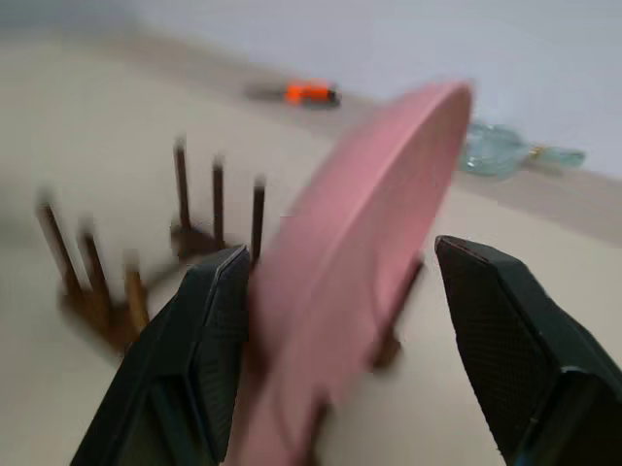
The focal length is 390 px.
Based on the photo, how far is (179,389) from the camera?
5.9 cm

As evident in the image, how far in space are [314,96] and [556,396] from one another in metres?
0.628

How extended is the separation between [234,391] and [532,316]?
0.057 m

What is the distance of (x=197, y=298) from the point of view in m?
0.070

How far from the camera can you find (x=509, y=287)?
68 mm

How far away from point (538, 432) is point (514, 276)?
2.6cm

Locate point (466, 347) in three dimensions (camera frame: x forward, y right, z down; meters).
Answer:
(0.087, 0.036, 0.026)

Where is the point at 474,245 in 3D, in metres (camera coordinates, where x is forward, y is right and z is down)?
(0.091, 0.040, 0.003)

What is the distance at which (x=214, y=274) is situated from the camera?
7.5cm

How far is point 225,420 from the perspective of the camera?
73 mm

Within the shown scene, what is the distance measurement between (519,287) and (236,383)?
5.8 centimetres

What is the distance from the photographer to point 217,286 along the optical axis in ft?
0.236

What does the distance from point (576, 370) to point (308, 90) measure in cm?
62.9

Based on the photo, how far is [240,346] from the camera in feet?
0.267

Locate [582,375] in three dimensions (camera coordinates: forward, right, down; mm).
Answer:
(57, 42, 22)

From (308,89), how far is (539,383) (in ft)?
2.062

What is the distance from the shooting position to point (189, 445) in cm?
6.4

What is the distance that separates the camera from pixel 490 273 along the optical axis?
7.3 centimetres
